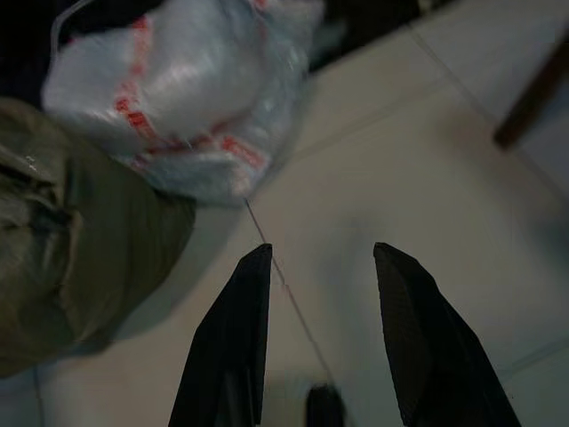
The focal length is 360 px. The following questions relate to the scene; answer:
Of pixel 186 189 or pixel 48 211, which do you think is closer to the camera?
pixel 48 211

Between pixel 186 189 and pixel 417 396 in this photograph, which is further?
pixel 186 189

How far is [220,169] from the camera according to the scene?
75.4cm

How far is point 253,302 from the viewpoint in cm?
7.7

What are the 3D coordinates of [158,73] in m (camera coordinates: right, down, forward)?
(-0.218, -0.230, 0.619)

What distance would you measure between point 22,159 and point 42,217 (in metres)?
0.08

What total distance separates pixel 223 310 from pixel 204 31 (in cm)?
63.4

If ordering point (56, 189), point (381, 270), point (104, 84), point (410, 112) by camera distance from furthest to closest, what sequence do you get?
point (410, 112), point (104, 84), point (56, 189), point (381, 270)

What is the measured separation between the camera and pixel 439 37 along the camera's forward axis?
890mm

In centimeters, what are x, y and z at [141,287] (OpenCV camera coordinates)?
(-29.4, 16.5, 73.6)

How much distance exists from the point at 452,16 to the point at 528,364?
804 mm

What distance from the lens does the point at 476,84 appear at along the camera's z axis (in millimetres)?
832

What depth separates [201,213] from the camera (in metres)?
0.82

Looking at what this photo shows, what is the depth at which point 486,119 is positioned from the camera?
799 mm

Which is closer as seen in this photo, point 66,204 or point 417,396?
point 417,396

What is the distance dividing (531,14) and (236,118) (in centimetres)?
77.0

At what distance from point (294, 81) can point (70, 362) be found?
814 millimetres

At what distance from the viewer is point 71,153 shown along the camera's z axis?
0.49 metres

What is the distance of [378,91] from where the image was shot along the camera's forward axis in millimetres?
856

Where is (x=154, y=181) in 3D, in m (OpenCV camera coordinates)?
(-0.278, -0.056, 0.763)

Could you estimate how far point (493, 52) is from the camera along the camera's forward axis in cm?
85.6

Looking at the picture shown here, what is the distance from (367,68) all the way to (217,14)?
16.08 inches

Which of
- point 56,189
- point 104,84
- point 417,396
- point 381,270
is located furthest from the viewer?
point 104,84
